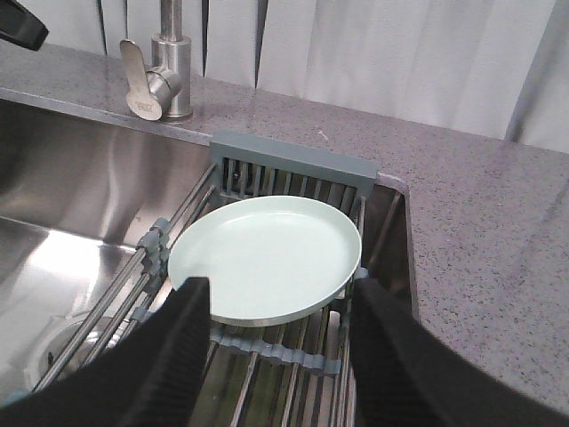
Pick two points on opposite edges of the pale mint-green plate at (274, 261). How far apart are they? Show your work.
Actual size: about 17.5 cm
Opposite edges: (168, 261), (359, 261)
Apparent size = 359 - 168 = 191 px
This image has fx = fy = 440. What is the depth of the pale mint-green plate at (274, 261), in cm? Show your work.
Depth = focal length * actual size / apparent size = 440 * 17.5 / 191 = 40.3 cm
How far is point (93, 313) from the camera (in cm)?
29.7
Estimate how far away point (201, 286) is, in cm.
11.0
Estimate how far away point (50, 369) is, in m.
0.265
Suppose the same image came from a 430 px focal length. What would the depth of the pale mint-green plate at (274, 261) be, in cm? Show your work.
Depth = focal length * actual size / apparent size = 430 * 17.5 / 191 = 39.4 cm
